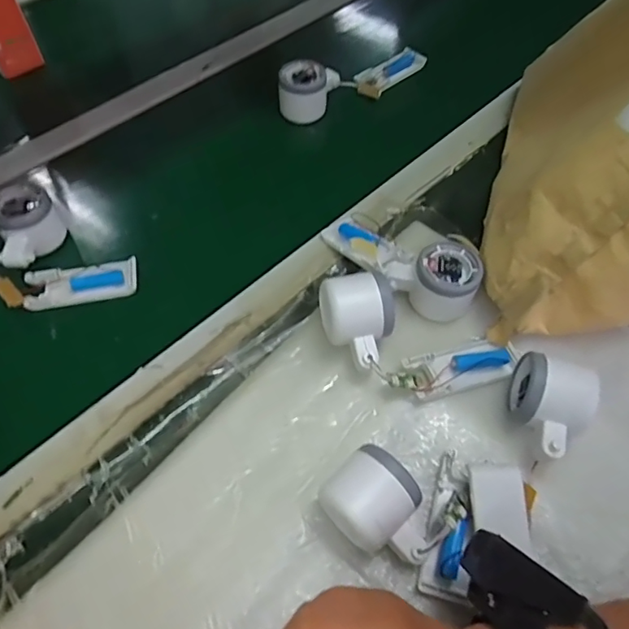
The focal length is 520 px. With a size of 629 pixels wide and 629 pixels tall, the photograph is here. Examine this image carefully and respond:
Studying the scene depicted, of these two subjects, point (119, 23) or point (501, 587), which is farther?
point (119, 23)

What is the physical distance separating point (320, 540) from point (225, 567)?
72 mm

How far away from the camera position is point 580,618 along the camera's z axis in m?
0.305

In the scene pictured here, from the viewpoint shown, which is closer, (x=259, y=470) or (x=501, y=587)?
(x=501, y=587)

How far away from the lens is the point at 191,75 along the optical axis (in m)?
0.692

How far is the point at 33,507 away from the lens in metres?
0.398

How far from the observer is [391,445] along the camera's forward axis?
426mm

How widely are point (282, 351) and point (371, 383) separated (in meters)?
0.085

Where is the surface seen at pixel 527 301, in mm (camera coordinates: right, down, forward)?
(181, -11, 443)

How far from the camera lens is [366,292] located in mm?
435

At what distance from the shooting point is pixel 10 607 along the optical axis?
0.356 meters

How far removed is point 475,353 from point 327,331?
13.4cm

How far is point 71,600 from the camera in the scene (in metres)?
0.359

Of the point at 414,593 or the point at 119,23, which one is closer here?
the point at 414,593

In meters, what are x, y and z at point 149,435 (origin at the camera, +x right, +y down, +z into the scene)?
(-0.136, 0.099, 0.427)

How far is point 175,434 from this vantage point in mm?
429

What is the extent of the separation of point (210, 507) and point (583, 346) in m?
0.375

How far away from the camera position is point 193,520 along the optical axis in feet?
1.297

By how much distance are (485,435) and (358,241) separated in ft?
0.695

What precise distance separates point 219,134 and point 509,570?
60.8 cm

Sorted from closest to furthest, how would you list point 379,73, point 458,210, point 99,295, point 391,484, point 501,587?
1. point 501,587
2. point 391,484
3. point 99,295
4. point 458,210
5. point 379,73

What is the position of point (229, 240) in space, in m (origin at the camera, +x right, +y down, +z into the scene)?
(-0.122, -0.106, 0.751)

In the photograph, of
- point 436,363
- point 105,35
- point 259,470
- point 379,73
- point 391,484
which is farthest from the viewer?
point 105,35
